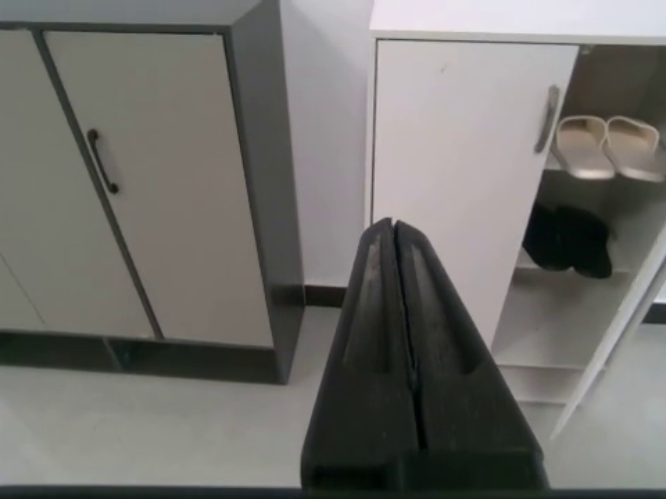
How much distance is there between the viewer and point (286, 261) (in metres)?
0.948

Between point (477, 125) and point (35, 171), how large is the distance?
651 mm

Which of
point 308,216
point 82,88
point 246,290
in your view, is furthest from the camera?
point 308,216

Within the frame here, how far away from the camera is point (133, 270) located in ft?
2.740

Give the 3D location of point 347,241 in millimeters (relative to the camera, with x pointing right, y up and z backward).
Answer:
(32, 17, -1070)

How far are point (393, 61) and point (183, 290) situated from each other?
0.542 m

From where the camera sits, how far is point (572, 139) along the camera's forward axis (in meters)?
0.700

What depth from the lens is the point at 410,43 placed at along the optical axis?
0.538 metres

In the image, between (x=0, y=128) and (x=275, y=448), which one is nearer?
(x=0, y=128)

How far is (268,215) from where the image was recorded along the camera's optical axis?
78.4 cm

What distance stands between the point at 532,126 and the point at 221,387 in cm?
80.5

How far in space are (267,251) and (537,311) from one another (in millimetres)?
590

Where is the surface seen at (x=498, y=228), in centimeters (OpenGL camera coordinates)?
(24.7, 3.2, -68.6)

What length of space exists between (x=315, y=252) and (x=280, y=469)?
0.468 metres

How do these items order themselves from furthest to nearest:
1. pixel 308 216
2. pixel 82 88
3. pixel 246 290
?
pixel 308 216
pixel 246 290
pixel 82 88

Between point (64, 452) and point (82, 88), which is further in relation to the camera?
point (64, 452)

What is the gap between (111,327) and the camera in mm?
949

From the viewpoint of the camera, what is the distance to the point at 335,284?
3.808 ft

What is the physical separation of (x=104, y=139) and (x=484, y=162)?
530 millimetres

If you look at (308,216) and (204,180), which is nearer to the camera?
(204,180)

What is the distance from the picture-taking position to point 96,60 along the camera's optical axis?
1.973 feet

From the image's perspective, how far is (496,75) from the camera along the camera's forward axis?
54.8cm

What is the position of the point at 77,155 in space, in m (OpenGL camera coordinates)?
(-0.372, 0.136, -0.696)
